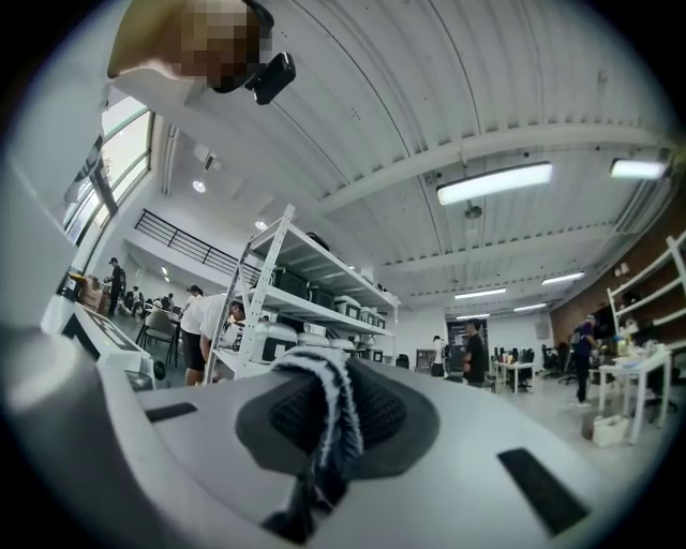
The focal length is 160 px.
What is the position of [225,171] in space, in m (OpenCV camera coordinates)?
(-3.248, -2.852, 3.399)

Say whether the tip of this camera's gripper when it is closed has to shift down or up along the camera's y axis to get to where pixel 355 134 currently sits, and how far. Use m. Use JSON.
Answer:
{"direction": "up", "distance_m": 1.380}

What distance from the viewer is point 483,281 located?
3356 mm

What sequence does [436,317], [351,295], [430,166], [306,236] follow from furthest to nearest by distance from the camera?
[436,317] > [351,295] > [430,166] > [306,236]

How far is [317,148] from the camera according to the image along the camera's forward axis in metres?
1.401

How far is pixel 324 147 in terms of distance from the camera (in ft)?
4.573

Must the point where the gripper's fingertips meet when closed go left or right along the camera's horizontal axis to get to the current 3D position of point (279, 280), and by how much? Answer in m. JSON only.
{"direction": "left", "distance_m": 0.398}

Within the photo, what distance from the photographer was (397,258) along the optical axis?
10.531 feet

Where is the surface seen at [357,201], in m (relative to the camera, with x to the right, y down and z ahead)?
(0.175, -0.972, 2.013)

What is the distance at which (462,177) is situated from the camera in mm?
1400

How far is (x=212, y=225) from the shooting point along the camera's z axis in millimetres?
5253

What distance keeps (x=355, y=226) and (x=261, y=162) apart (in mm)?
1581

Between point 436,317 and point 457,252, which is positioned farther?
point 436,317

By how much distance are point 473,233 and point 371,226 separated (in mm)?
1439

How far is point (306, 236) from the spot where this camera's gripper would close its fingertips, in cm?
106.1

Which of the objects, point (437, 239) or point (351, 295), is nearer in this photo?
point (351, 295)

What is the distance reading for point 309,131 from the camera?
1242 millimetres

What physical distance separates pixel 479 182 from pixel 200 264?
769.1 centimetres

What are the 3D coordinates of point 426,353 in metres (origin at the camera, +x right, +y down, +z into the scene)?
(2.837, 2.717, 4.949)

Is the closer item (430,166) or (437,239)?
(430,166)

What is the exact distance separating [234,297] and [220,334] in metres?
0.295

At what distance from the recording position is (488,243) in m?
2.241

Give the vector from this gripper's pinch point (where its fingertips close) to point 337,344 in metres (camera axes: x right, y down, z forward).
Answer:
(-0.056, 0.575, 1.281)

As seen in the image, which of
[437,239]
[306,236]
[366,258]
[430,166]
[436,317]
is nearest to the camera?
[306,236]

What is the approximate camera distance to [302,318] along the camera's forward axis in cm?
164.3

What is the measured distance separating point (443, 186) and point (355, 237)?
5.464 feet

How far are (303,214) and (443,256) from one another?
251.8 cm
